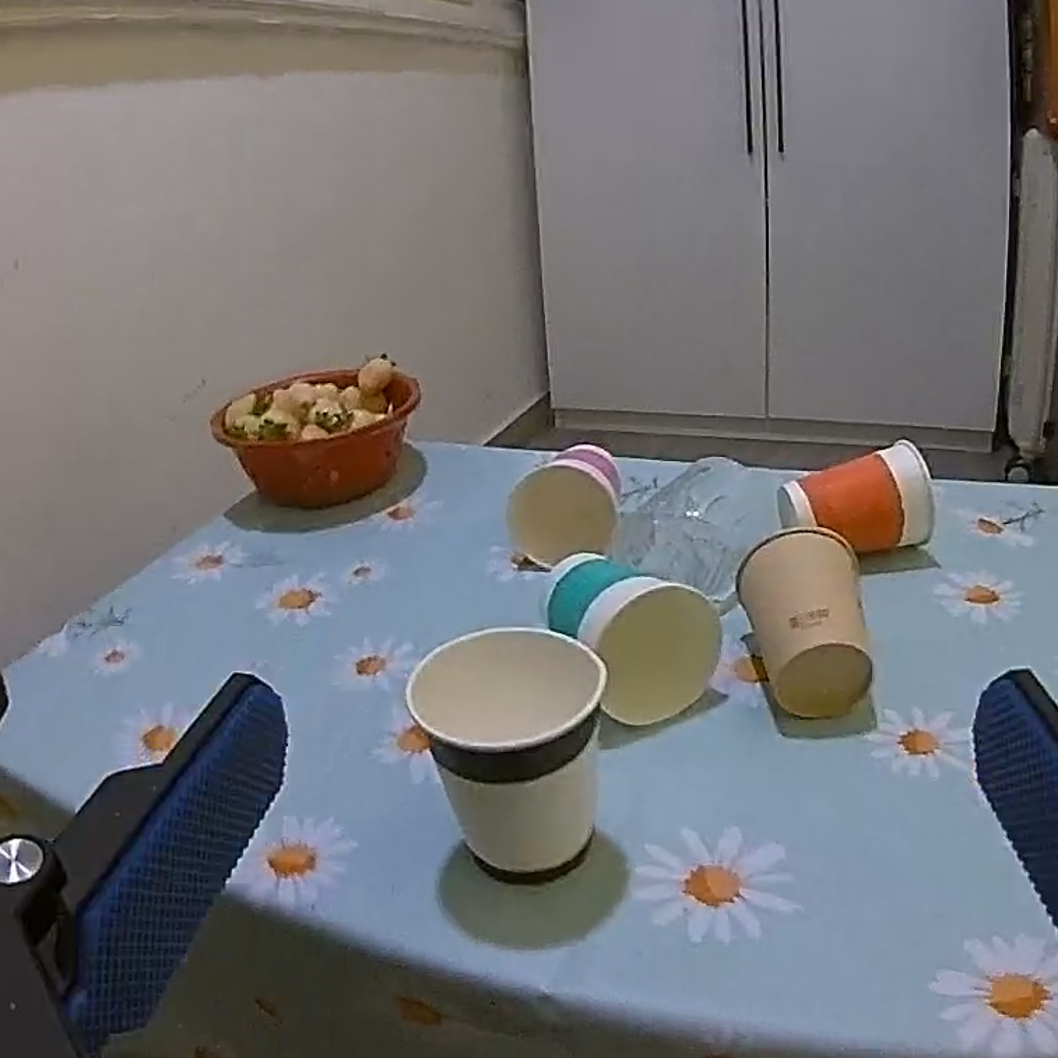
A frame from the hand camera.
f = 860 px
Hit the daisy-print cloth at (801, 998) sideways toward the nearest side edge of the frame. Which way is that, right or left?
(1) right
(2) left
(1) right
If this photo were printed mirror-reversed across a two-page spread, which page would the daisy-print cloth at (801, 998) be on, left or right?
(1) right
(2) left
(2) left
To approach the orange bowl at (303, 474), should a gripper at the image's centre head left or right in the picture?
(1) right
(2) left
(2) left
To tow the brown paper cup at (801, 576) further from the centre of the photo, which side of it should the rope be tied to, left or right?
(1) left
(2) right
(2) right
